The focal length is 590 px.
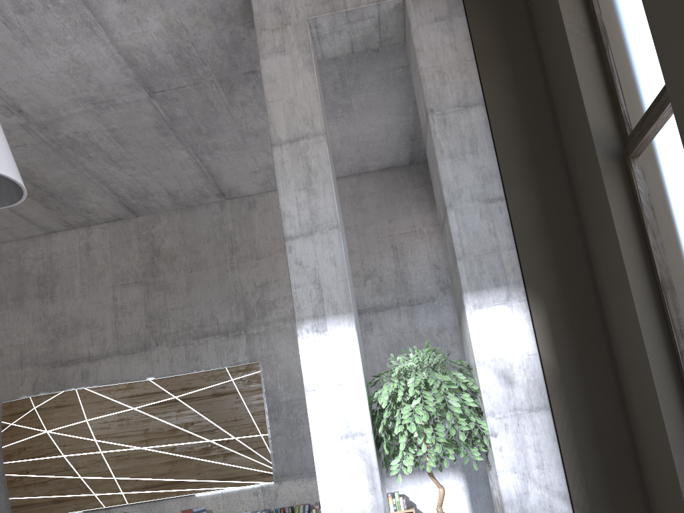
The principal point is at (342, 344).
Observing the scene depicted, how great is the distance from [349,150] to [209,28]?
2591mm

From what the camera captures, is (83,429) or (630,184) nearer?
(630,184)

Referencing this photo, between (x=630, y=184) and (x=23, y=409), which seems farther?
(x=23, y=409)

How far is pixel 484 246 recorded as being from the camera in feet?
13.0

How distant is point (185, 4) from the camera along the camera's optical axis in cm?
459

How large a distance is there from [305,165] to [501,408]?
2.18 meters

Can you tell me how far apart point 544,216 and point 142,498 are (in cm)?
582

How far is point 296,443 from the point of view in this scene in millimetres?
7277

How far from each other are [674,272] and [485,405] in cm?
132

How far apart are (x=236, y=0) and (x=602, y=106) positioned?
2.94 m

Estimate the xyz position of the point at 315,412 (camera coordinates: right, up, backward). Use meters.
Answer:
(-0.18, -0.45, -3.89)

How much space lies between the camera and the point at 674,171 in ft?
9.89

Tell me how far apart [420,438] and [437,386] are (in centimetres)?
36

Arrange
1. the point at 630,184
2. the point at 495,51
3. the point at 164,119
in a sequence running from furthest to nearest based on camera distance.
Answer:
the point at 164,119 > the point at 495,51 > the point at 630,184

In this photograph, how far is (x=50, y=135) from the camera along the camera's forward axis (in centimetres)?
598

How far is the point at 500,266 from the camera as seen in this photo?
3.92m

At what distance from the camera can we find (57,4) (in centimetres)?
441

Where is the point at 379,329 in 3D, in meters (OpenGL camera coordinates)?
(0.48, 0.19, -7.41)

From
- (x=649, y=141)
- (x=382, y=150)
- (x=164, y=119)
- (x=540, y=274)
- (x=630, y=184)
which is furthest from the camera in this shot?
(x=382, y=150)

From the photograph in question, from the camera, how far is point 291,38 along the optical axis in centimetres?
440

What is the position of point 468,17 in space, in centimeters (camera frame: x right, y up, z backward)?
(92, 238, -425)

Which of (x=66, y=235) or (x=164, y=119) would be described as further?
(x=66, y=235)

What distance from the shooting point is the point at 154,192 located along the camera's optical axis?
746 centimetres
